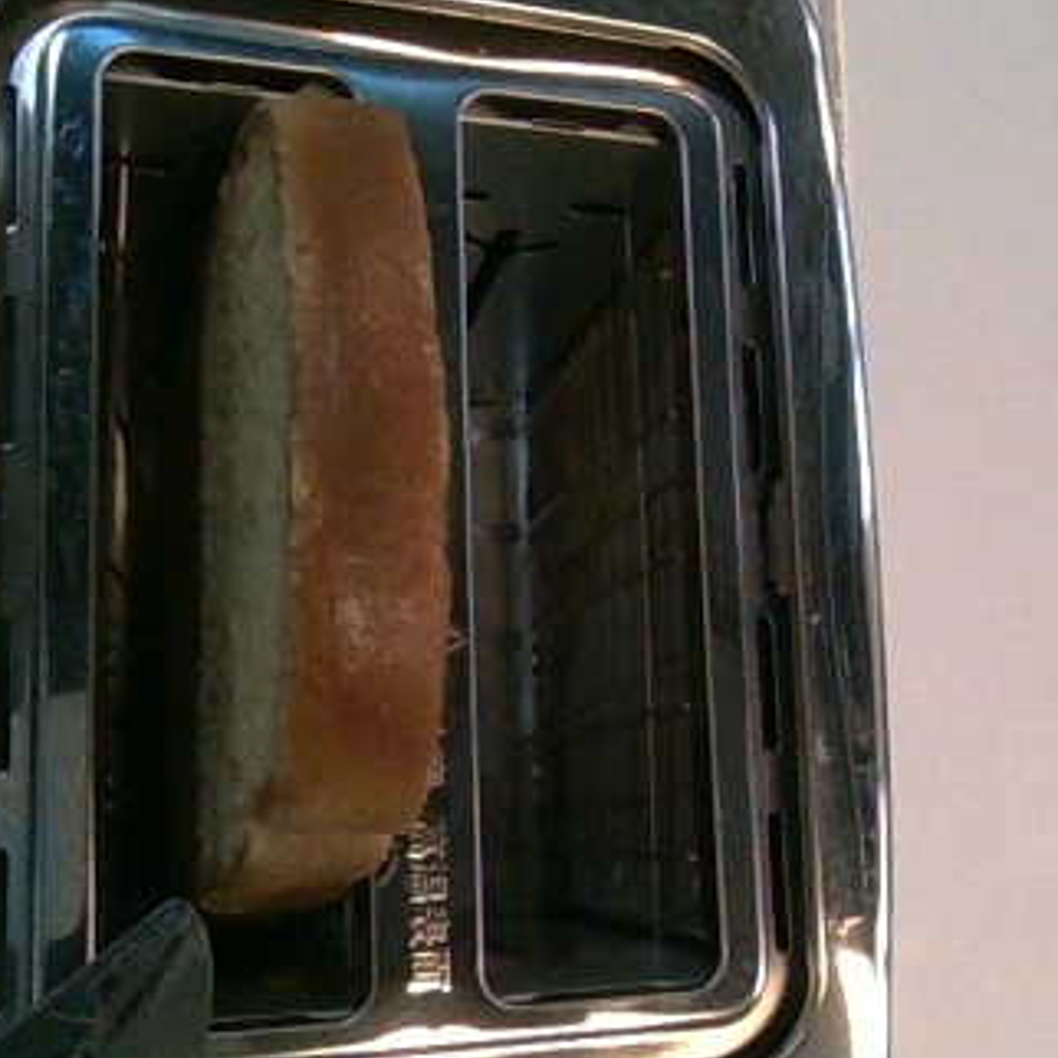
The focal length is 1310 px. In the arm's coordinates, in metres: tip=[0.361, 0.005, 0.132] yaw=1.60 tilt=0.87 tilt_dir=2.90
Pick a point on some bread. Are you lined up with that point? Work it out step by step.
Bread: pixel (320, 336)
Going straight down, the gripper lands at: (473, 1008)
Gap right in the image ≈ -0.034 m
Gap up in the image ≈ 0.071 m
Image right, in the arm's axes = (cos(yaw), sin(yaw)) = (cos(1.60), sin(1.60)) = (-0.029, 1.000)
Image up, in the arm's axes = (-sin(yaw), cos(yaw)) = (-1.000, -0.029)
Move = gap right × image right + gap up × image up = -0.034 × (-0.029, 1.000) + 0.071 × (-1.000, -0.029) = (-0.070, -0.036) m
Target = tip + move = (0.361, 0.005) + (-0.070, -0.036) = (0.291, -0.031) m
Length of the move = √((-0.070)² + (-0.036)²) = 0.079 m
Lined up (within 0.02 m)? 0.079 ≥ 0.02, so no
